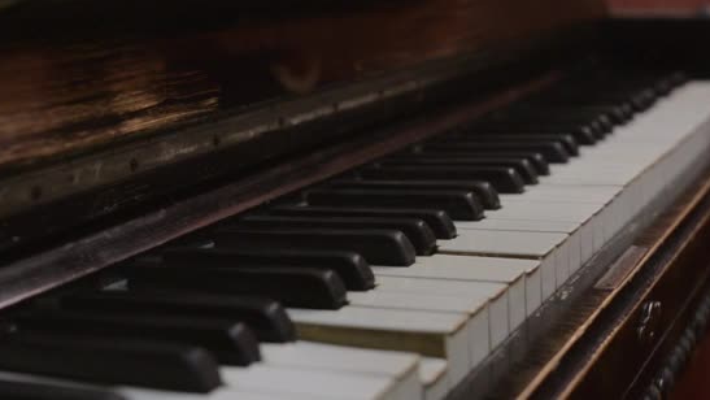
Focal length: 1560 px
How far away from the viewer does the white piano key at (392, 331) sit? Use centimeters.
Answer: 48cm
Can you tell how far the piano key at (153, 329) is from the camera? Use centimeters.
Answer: 47cm
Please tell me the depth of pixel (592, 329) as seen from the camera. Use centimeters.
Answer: 56cm
